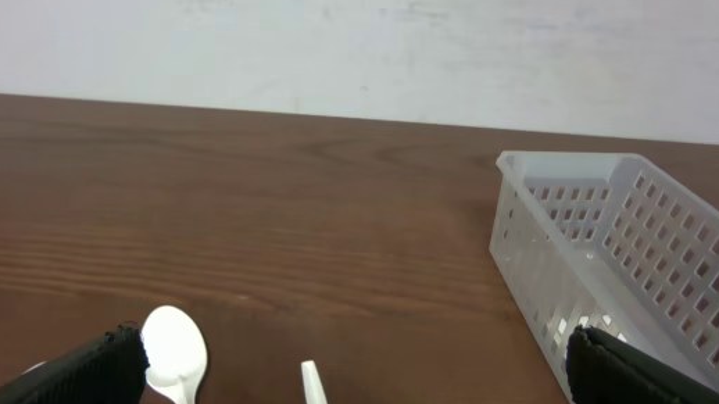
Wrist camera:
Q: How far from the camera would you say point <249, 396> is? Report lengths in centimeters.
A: approx. 26.7 cm
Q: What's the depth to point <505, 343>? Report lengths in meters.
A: approx. 0.319 m
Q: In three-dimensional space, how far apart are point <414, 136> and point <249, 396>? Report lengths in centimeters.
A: approx. 39.9 cm
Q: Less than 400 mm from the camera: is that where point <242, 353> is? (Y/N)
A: Y
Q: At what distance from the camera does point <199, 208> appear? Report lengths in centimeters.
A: approx. 41.2 cm
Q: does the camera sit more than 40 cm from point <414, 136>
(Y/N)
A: Y
